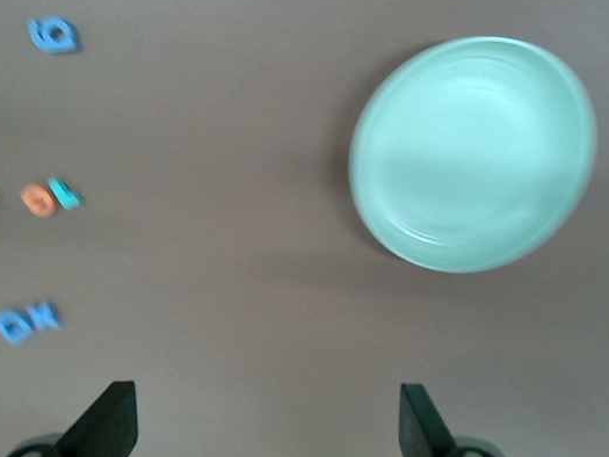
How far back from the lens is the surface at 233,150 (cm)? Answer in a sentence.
Its depth is about 39.4 centimetres.
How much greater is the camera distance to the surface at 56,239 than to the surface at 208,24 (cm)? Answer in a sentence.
The gap is 6.6 centimetres.
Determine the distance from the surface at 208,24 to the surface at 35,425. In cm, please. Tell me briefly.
About 47.5 centimetres, straight-line.
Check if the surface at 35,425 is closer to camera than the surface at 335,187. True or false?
False.
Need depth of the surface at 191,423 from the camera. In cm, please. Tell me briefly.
50.7 centimetres or so.
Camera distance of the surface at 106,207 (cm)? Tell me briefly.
41.3 centimetres from the camera.
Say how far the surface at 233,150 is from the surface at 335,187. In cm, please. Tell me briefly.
Just about 9.6 centimetres.
